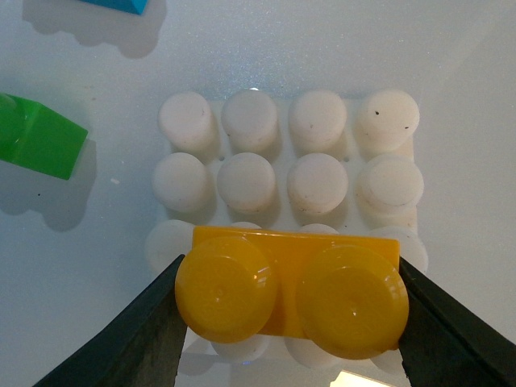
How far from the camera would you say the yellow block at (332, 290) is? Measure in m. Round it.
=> 0.07 metres
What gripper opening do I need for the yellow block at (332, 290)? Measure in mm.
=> 28 millimetres
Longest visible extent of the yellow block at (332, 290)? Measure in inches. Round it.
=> 2 inches
